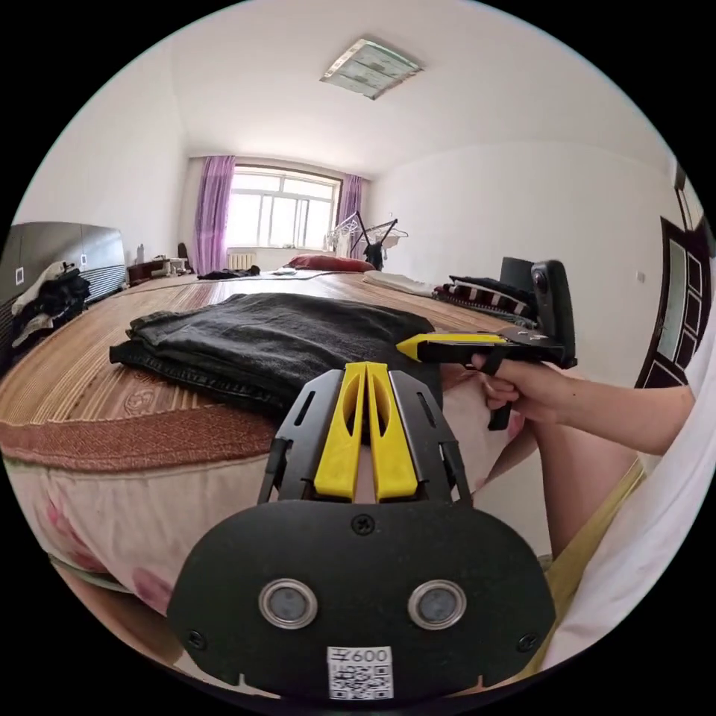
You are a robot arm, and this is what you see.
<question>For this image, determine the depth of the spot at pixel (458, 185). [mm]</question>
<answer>3092 mm</answer>
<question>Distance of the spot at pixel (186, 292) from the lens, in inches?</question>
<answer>34.2 in</answer>
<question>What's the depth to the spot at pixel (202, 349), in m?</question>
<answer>0.252 m</answer>
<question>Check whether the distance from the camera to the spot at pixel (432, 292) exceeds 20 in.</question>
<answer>Yes</answer>
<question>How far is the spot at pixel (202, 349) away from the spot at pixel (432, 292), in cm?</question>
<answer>117.0 cm</answer>
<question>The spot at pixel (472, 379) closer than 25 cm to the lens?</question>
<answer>No</answer>
